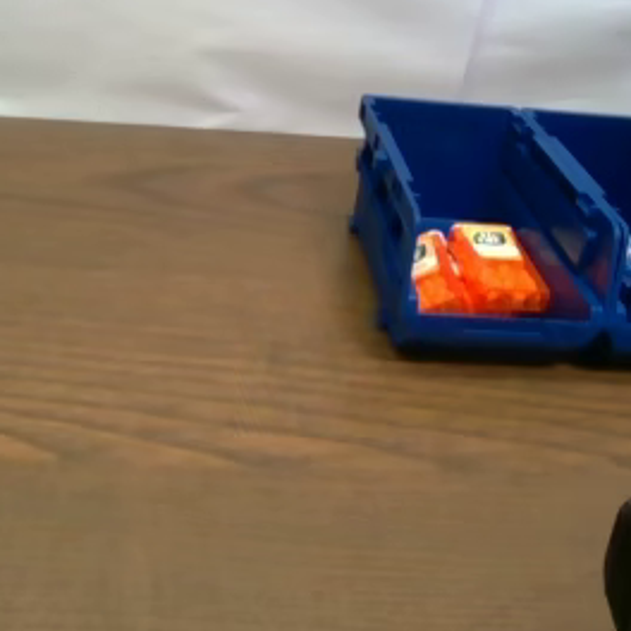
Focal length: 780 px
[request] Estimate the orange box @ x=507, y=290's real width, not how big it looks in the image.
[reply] about 0.034 m
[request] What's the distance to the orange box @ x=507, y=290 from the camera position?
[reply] about 0.385 m
